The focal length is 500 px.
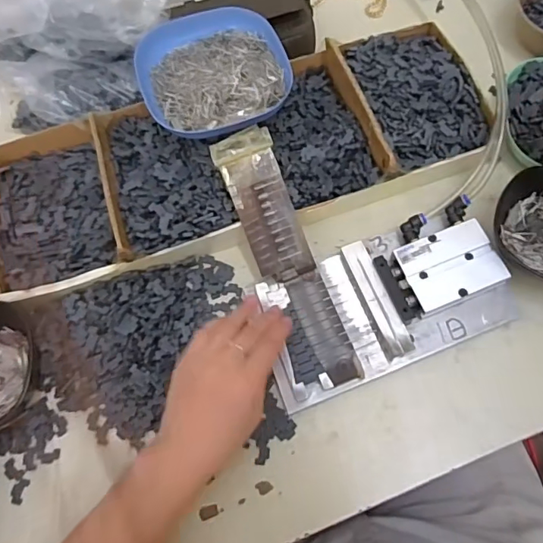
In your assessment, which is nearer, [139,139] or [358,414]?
[358,414]

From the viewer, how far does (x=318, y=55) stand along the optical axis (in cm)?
51.2

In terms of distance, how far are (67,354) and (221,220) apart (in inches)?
6.96

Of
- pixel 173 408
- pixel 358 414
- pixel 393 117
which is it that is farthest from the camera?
pixel 393 117

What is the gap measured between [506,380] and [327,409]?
15.5cm

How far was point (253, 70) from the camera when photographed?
0.49 metres

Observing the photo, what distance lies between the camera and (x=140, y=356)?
44.6 cm

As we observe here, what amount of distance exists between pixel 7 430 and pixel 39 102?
313mm

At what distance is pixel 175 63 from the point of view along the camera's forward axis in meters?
0.49

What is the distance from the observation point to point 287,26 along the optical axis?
520mm

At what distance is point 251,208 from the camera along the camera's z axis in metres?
0.45

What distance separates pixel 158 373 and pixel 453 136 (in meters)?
0.35

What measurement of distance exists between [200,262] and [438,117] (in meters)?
0.28

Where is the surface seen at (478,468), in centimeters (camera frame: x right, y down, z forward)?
(24.3, 22.9, 59.2)

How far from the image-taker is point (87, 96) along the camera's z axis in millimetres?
525

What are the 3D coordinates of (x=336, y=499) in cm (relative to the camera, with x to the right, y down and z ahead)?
(5.2, 17.8, 40.7)

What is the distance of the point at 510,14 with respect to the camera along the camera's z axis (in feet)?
1.77

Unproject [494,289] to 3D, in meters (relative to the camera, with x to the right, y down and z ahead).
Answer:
(0.200, 0.016, 0.438)

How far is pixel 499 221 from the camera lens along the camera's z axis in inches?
17.58

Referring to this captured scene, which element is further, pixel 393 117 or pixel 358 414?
pixel 393 117

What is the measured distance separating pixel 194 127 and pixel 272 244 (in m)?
0.14

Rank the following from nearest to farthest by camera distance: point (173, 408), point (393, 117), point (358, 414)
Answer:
point (173, 408) → point (358, 414) → point (393, 117)

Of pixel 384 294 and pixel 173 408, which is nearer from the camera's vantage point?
pixel 173 408
